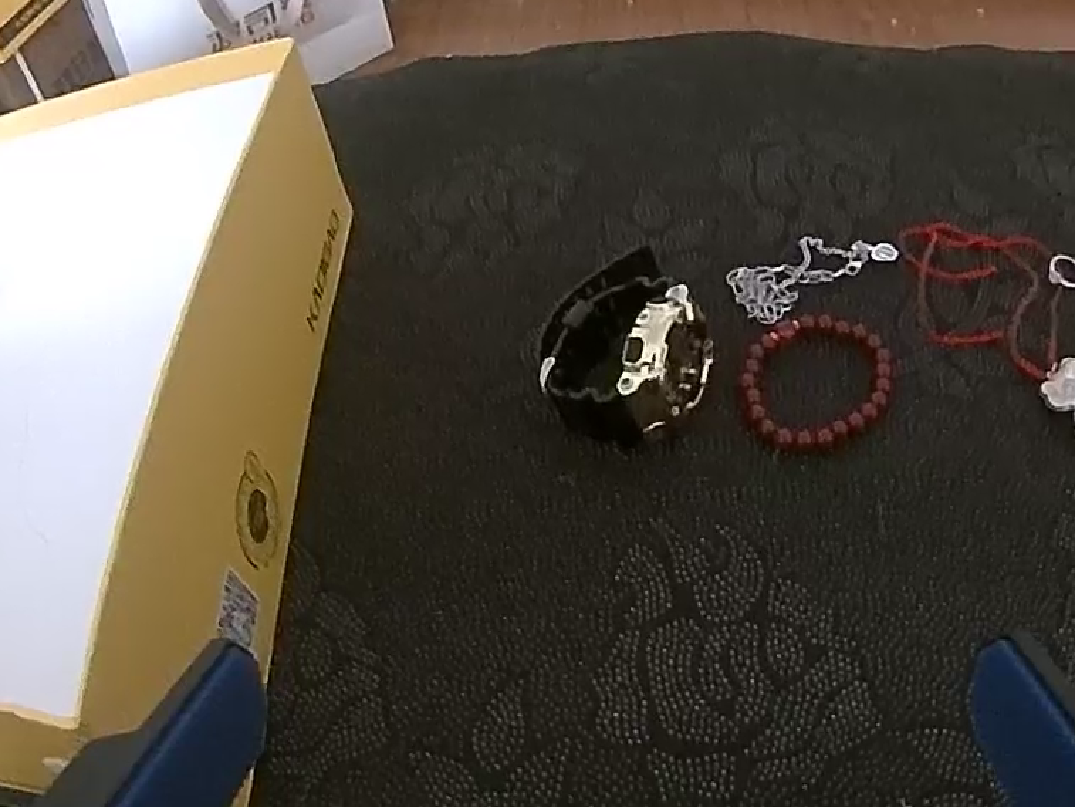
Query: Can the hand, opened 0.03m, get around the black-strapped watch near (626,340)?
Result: no
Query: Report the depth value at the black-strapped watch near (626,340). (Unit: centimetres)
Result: 31.6cm
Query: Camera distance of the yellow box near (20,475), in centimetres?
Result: 34.7cm
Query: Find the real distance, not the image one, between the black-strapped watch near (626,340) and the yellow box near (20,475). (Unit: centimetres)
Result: 29.7cm
